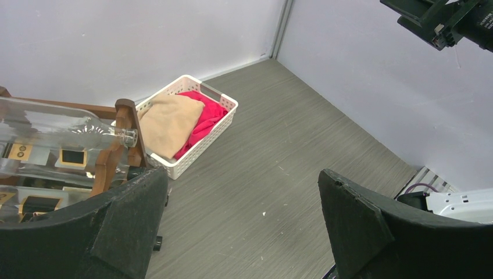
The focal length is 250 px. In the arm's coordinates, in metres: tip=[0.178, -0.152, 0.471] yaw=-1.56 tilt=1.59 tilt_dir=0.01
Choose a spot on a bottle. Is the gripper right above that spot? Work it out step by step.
Bottle: pixel (40, 124)
Going straight down, the gripper lands: below the image
Offset right in the image: about -0.286 m
Offset up in the image: about 0.185 m
Image right, in the arm's axes = (cos(yaw), sin(yaw)) = (cos(-1.56), sin(-1.56)) = (0.011, -1.000)
Image up, in the arm's axes = (-sin(yaw), cos(yaw)) = (1.000, 0.011)
Move = offset right * image right + offset up * image up = -0.286 * (0.011, -1.000) + 0.185 * (1.000, 0.011) = (0.182, 0.288) m
Goal = tip + move = (0.178, -0.152) + (0.182, 0.288) = (0.360, 0.136) m
Distance to move = sqrt(0.182^2 + 0.288^2) = 0.341 m
Lined up (within 0.02 m)? 0.341 >= 0.02, so no
